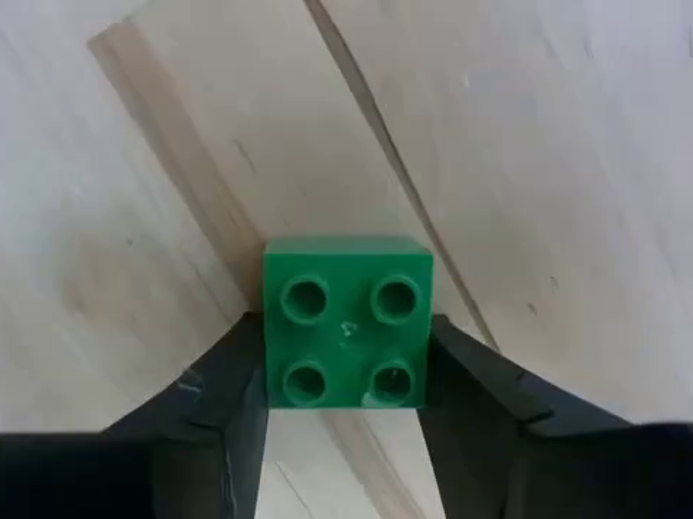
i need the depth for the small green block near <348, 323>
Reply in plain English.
The small green block near <348, 323> lies at roughly 0.091 m from the camera.
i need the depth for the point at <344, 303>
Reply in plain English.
The point at <344, 303> lies at roughly 0.090 m from the camera.
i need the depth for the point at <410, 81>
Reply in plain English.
The point at <410, 81> lies at roughly 0.103 m from the camera.
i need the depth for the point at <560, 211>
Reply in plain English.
The point at <560, 211> lies at roughly 0.112 m from the camera.
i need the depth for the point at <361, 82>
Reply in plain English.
The point at <361, 82> lies at roughly 0.103 m from the camera.
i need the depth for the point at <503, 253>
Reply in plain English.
The point at <503, 253> lies at roughly 0.112 m from the camera.
